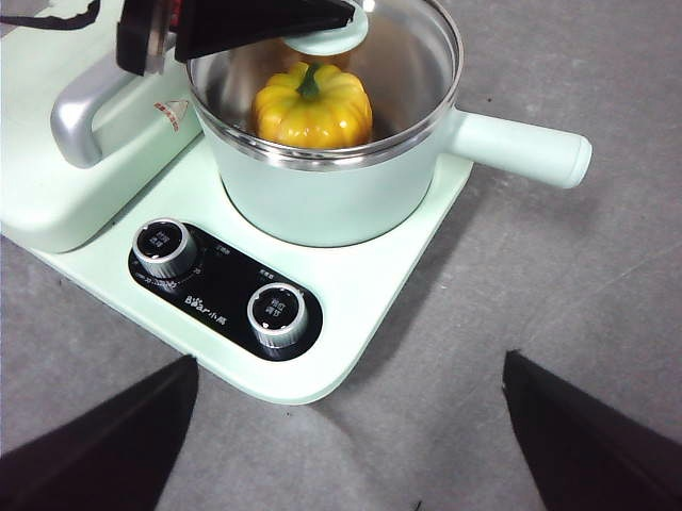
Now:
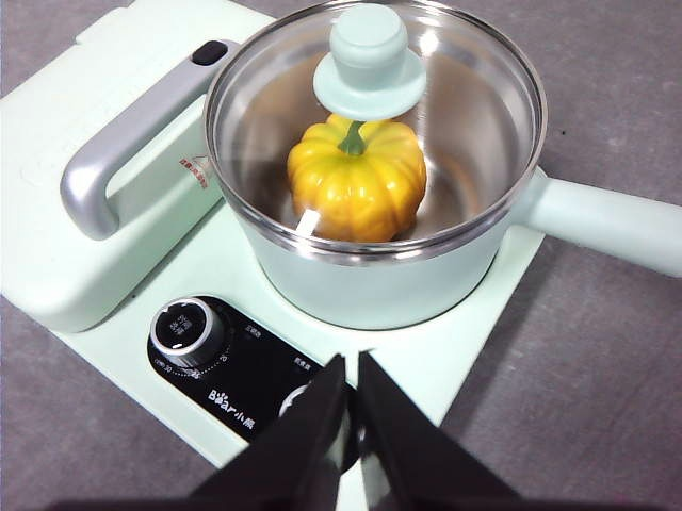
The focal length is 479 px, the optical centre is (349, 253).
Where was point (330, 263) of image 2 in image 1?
[293, 169]
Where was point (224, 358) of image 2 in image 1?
[197, 271]
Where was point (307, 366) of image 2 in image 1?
[270, 276]
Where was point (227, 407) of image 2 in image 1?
[202, 308]
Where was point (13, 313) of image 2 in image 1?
out of view
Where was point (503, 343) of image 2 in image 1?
[437, 268]
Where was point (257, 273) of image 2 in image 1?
[225, 203]
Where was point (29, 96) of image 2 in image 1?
[10, 49]
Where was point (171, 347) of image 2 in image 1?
[151, 257]
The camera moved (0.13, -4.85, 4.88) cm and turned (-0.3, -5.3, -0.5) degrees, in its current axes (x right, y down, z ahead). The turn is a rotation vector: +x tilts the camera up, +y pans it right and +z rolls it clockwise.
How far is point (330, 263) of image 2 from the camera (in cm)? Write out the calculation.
In image 1: (293, 169)
Lens distortion: small
With the camera's turn undone = (293, 169) rotated by (0.3, 5.3, 0.5) degrees = (338, 167)
Disparity in y = 167 - 263 = -96 px
Pixels from centre = 167 - 253 = -86 px
Depth = (focal length * move down - pixels from centre * move ahead) / disparity = (479 * (-4.85) - (-86) * 4.88) / (-96) = (-2323.15 - (-419.68)) / (-96) = -1903.47 / (-96) = 19.8 cm
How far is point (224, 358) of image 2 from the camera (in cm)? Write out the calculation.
In image 1: (197, 271)
Lens distortion: small
With the camera's turn undone = (197, 271) rotated by (0.3, 5.3, 0.5) degrees = (244, 267)
Disparity in y = 267 - 358 = -91 px
Pixels from centre = 267 - 253 = 14 px
Depth = (focal length * move down - pixels from centre * move ahead) / disparity = (479 * (-4.85) - 14 * 4.88) / (-91) = (-2323.15 - 68.32) / (-91) = -2391.47 / (-91) = 26.3 cm
